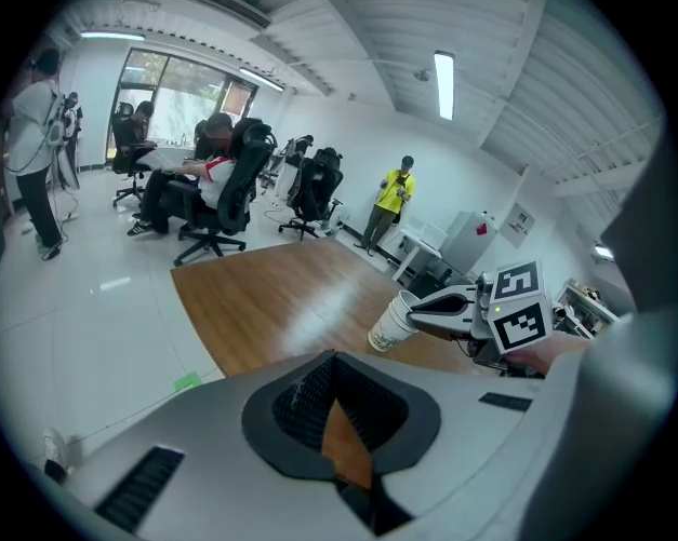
Taking 13 cm as the threshold, is the surface at [284, 300] beyond it from the camera? Return a boolean.
true
Verify: the surface at [308, 171] has smaller depth from the camera than the surface at [397, 144]. Return a boolean.
true
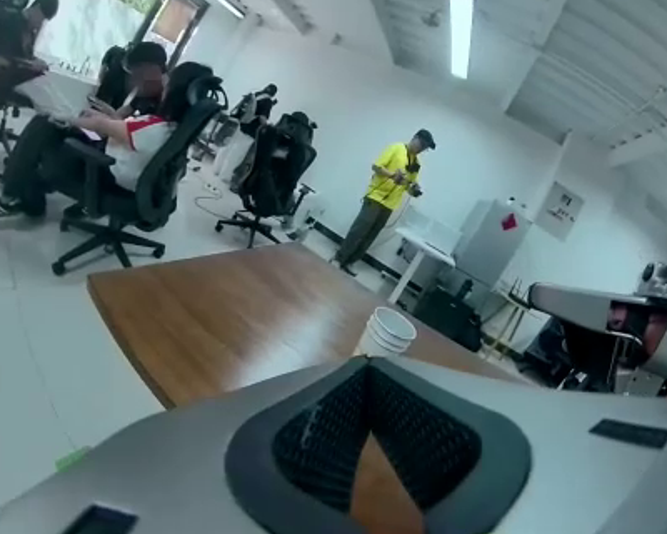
Taking 110 cm as the threshold, is the surface at [491, 257] beyond it from the camera? Return a boolean.
true
Verify: the surface at [346, 277] has smaller depth from the camera than the surface at [439, 82]. Return a boolean.
true
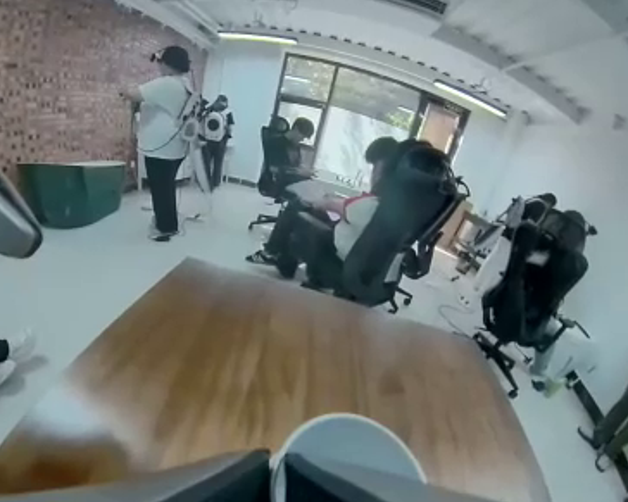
Taking 300 cm as the threshold, is the surface at [409, 185] beyond it from the camera? Return a boolean.
false
Verify: the surface at [81, 133] has smaller depth from the camera than the surface at [50, 292]. Return a boolean.
false
